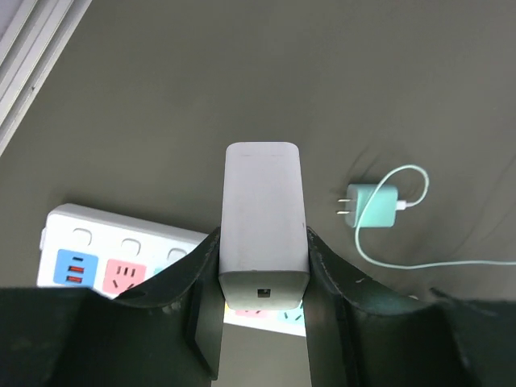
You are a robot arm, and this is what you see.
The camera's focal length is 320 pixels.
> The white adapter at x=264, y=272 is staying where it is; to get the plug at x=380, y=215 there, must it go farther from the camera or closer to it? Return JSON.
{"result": "closer"}
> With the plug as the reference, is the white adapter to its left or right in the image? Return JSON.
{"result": "left"}
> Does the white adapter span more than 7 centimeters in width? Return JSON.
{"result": false}
